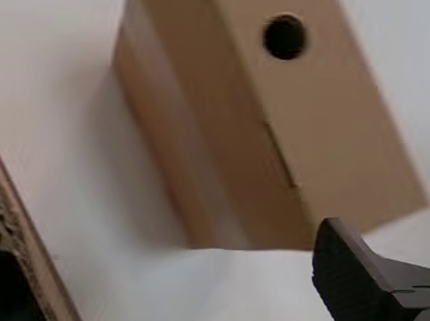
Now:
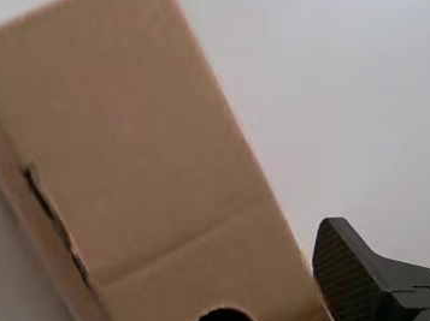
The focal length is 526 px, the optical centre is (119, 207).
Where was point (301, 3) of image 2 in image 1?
out of view
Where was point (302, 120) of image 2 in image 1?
[390, 51]
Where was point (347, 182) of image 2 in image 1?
out of view
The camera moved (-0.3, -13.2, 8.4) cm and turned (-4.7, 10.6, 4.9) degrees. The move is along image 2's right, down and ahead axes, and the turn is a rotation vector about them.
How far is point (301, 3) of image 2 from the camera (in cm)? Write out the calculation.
Match in image 1: out of view, so can't triangulate
Estimated depth ≈ 40.8 cm
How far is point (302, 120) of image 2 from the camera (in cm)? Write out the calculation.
Match in image 1: (390, 51)
Lens distortion: small
Without the rotation = (390, 51) rotated by (4.7, -10.6, -4.9) degrees = (267, -2)
Parallax in y = -2 - 120 = -122 px
Pixels from centre = -2 - 207 = -209 px
Depth = (focal length · move down - pixels from centre · move ahead) / parallax = (526 · (-13.2) - (-209) · 8.4) / (-122) = (-6943.2 - (-1755.6)) / (-122) = -5187.6 / (-122) = 42.5 cm
